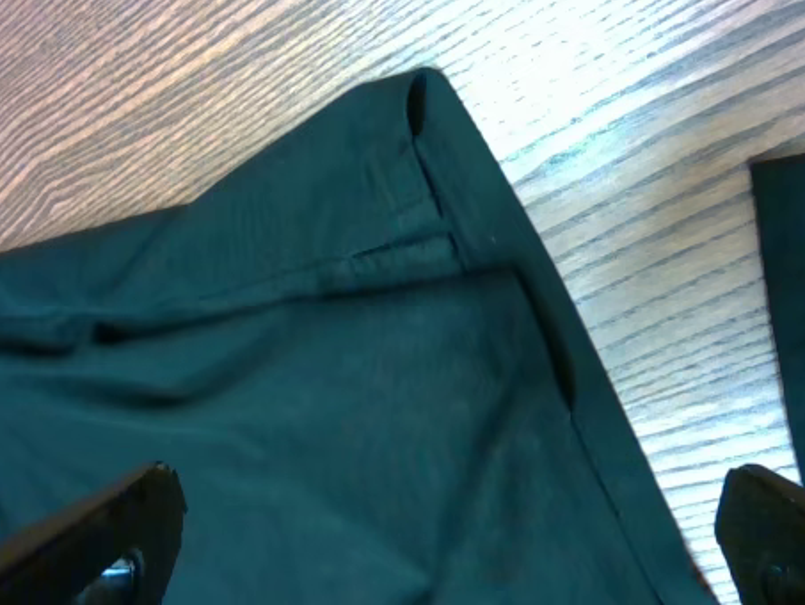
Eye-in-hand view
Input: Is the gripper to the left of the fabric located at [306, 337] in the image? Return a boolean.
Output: false
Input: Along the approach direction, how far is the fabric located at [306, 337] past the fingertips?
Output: about 0.155 m
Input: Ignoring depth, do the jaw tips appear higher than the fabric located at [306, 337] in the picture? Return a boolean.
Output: false
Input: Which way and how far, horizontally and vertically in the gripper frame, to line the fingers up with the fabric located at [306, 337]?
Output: 0.066 m left; 0.059 m down
